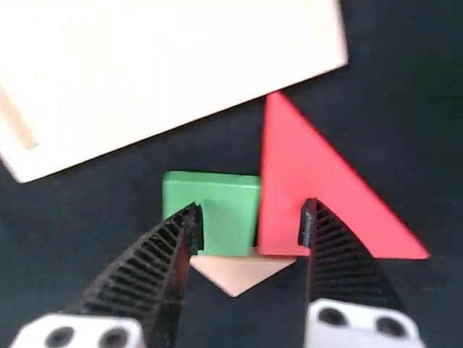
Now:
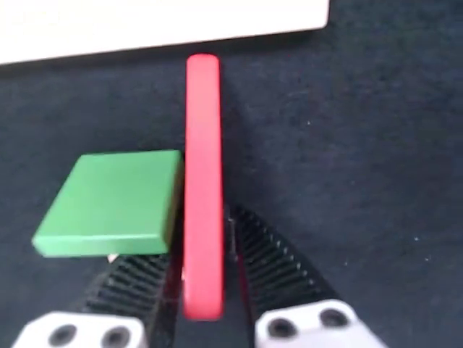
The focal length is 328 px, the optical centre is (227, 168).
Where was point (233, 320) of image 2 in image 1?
hidden
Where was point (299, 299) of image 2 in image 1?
on the gripper
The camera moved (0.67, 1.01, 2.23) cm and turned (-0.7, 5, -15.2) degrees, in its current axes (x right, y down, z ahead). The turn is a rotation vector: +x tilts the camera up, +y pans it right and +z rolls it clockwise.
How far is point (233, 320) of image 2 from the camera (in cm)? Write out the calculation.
Same point in image 1: hidden, so can't triangulate
Depth by eye ≈ 14.9 cm
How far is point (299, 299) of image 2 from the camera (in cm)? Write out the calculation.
Same point in image 1: it moves with the camera, so can't triangulate
Depth by eye ≈ 8.3 cm
